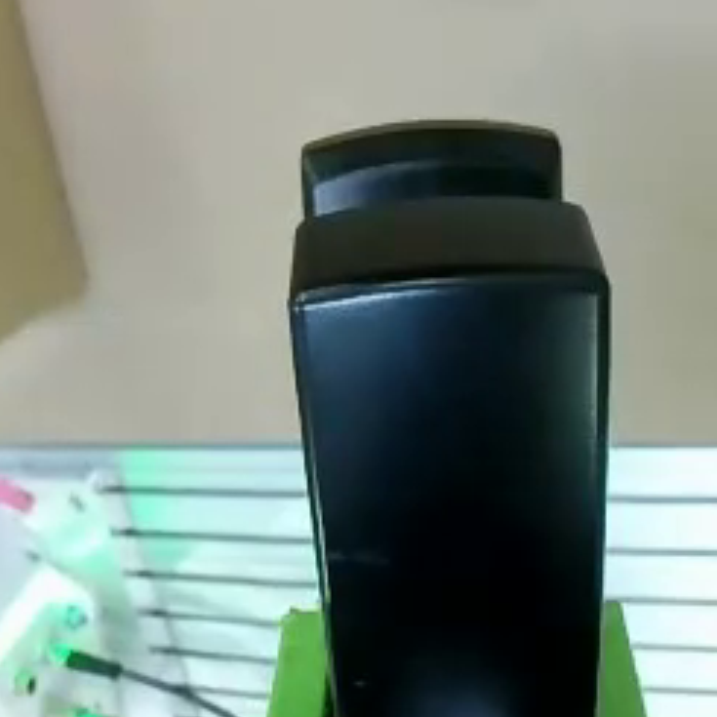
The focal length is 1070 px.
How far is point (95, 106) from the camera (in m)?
0.34
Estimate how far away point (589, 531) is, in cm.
9.7
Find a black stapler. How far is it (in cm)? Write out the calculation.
Pixel: (452, 539)
Edge pixels: (317, 560), (604, 560)
Size in pixels = 604 - 317 = 287 px
Actual size ~ 2.7 cm
Distance = focal length * actual size / size in pixels = 1070 * 2.7 / 287 = 10.1 cm
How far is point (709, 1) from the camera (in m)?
0.26
